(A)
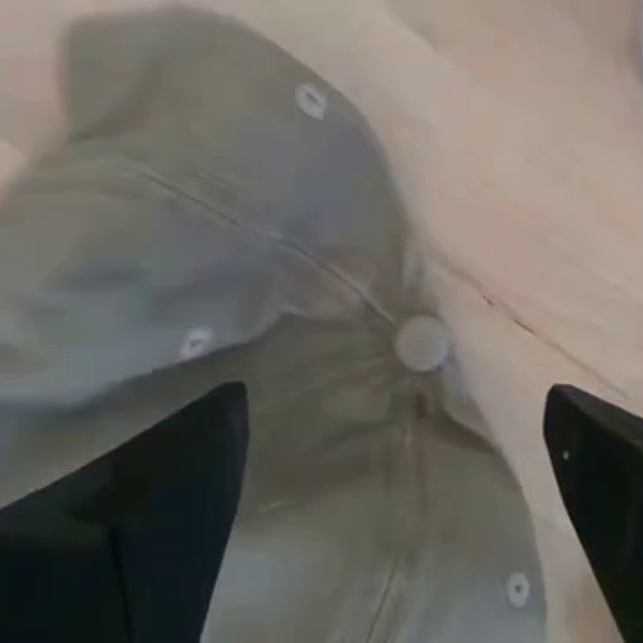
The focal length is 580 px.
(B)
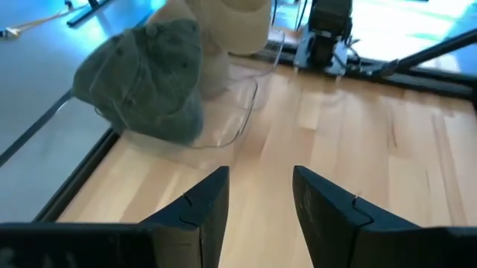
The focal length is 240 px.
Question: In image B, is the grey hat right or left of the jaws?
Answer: left

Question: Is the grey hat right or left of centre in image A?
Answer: left

